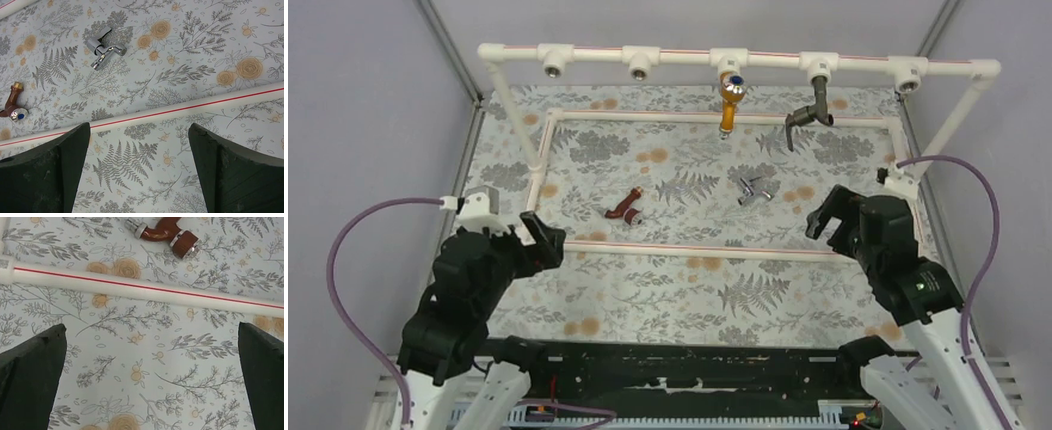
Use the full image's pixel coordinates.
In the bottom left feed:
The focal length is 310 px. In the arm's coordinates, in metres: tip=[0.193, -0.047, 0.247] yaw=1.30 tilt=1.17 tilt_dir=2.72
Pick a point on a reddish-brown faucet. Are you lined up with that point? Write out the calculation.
Reddish-brown faucet: at (166, 230)
Spot straight below the gripper: (89, 362)
Gap right in the picture ≈ 0.093 m
Gap up in the picture ≈ 0.178 m
Picture right, in the arm's axes = (cos(yaw), sin(yaw)) = (cos(1.30), sin(1.30)) = (0.267, 0.964)
Picture up, in the arm's axes = (-sin(yaw), cos(yaw)) = (-0.964, 0.267)
Move = gap right * picture right + gap up * picture up = 0.093 * (0.267, 0.964) + 0.178 * (-0.964, 0.267) = (-0.147, 0.137) m
Target = tip + move = (0.193, -0.047) + (-0.147, 0.137) = (0.046, 0.090) m
Length of the move = sqrt((-0.147)^2 + 0.137^2) = 0.201 m
Lined up (within 0.02 m)? 0.201 >= 0.02, so no
